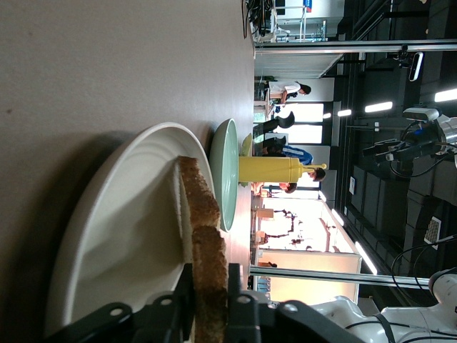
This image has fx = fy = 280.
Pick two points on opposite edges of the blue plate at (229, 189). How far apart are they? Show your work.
Actual size ≈ 17.1 cm
Opposite edges: (223, 122), (223, 230)
Size in pixels = 230 - 122 = 108 px
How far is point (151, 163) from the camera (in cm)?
21.1
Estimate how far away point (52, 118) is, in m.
0.12
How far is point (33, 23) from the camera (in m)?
0.11
